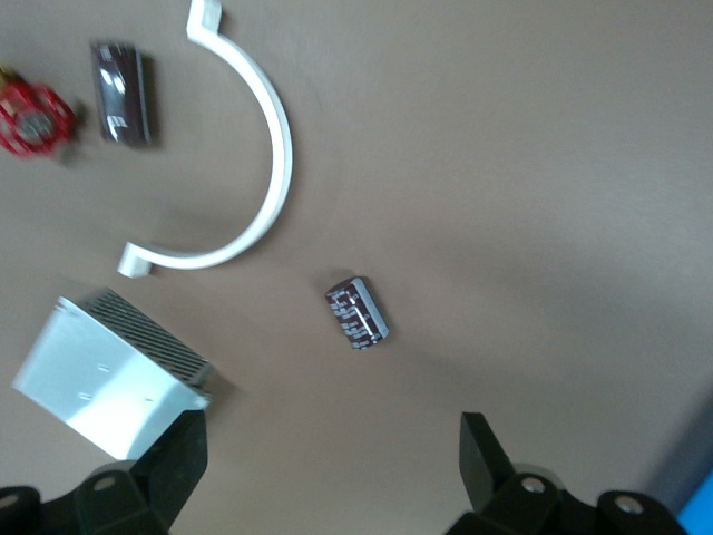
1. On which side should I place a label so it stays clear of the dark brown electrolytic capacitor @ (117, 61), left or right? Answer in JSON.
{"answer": "right"}
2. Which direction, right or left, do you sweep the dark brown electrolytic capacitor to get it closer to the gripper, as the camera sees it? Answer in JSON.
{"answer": "right"}
